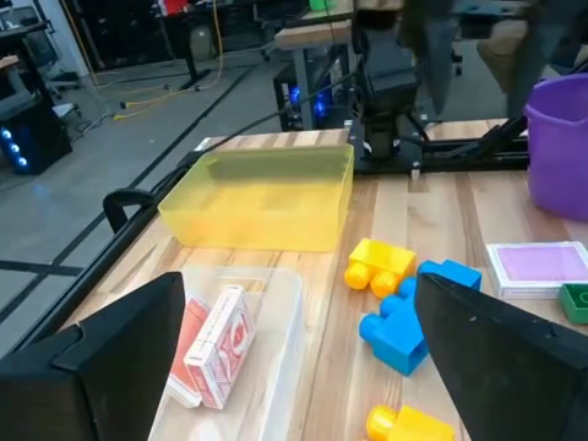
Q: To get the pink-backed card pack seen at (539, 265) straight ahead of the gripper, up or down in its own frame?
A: Down.
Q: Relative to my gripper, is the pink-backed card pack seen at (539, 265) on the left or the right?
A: Right.
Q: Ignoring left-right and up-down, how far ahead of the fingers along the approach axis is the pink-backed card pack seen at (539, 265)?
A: Approximately 26.6 centimeters.
